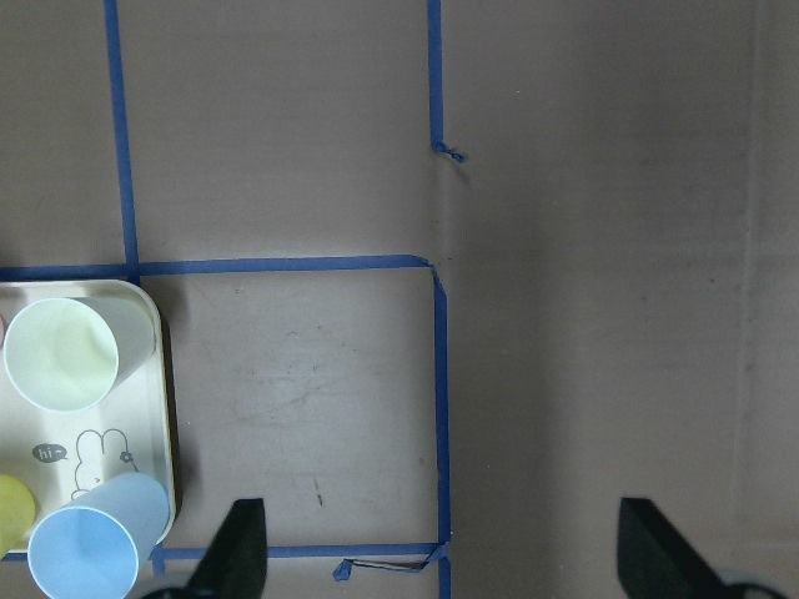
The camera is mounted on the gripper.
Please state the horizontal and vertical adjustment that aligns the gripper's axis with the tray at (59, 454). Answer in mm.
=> left by 298 mm, down by 104 mm
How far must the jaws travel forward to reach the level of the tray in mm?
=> about 304 mm
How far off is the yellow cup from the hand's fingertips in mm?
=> about 444 mm
